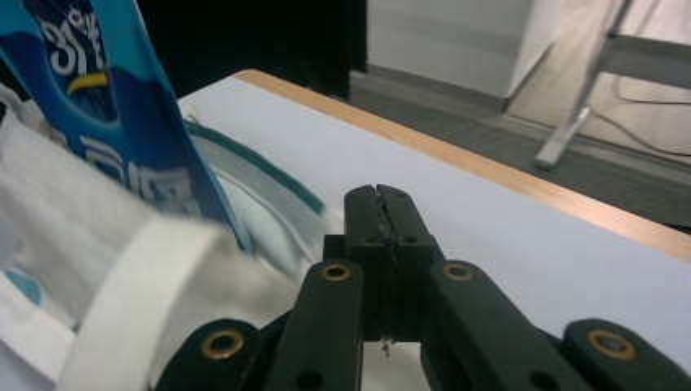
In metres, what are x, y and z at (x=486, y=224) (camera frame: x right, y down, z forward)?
(0.136, 0.026, 0.337)

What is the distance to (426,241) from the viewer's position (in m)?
0.082

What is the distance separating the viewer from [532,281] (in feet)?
0.951

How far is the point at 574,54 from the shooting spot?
2.000m

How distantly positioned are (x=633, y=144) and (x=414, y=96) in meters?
0.919

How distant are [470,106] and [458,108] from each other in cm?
5.5

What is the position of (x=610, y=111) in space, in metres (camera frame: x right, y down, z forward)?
(1.196, -0.381, 1.575)

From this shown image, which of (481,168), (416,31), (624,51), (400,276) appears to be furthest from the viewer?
(416,31)

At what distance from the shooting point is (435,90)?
171.9cm

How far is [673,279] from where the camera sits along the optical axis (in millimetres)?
284

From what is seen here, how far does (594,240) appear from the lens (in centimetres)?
31.6

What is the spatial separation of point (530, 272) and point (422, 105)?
1.473 m

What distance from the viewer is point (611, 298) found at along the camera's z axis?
0.901ft

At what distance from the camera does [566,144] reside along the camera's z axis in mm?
1388

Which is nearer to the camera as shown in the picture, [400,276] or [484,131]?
[400,276]

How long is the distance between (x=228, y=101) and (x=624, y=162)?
1.484 m

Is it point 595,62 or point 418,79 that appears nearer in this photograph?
point 595,62

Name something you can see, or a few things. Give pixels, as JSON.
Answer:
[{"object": "white bag strap", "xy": [139, 285]}, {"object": "packet", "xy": [123, 105]}]
